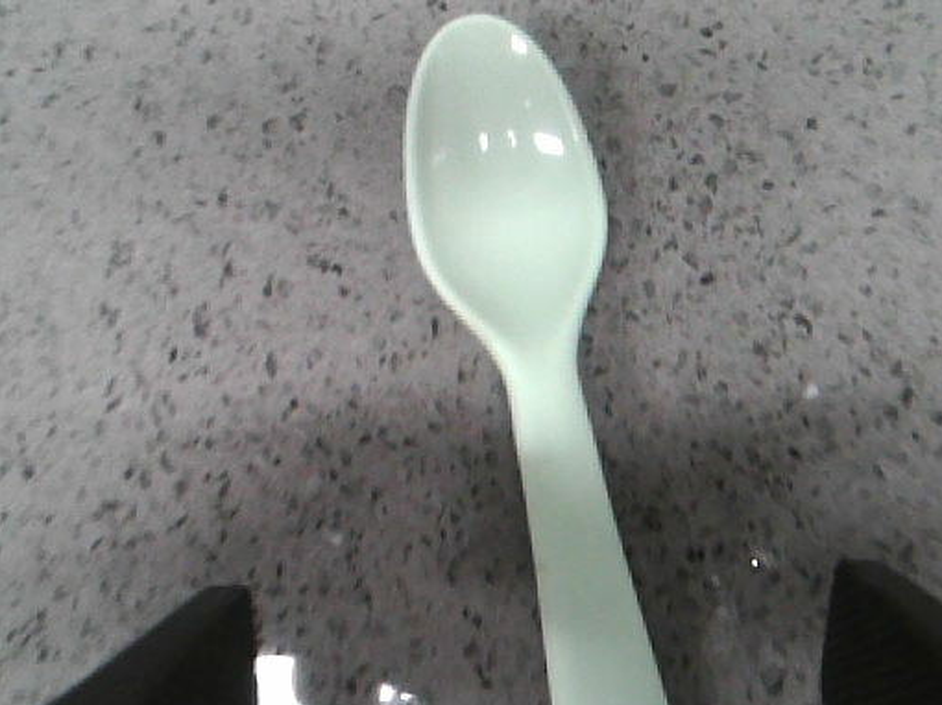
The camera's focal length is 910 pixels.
Tell me how much farther the gripper must advance to line up with the pale mint-green spoon @ (523, 277).

48 millimeters

I want to point straight at the pale mint-green spoon @ (523, 277). In my camera view, up or down?

up

